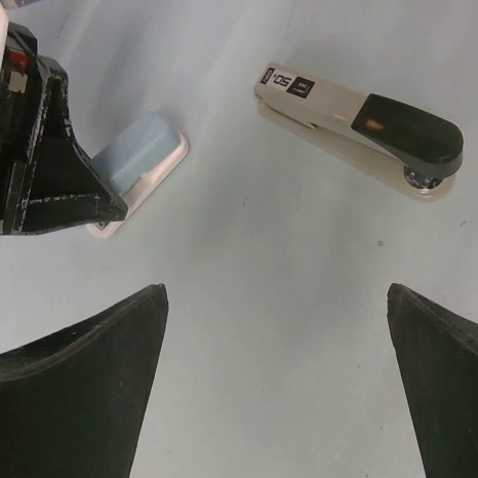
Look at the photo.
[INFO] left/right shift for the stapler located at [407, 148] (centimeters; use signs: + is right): 7.9
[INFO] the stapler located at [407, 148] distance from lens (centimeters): 22.9
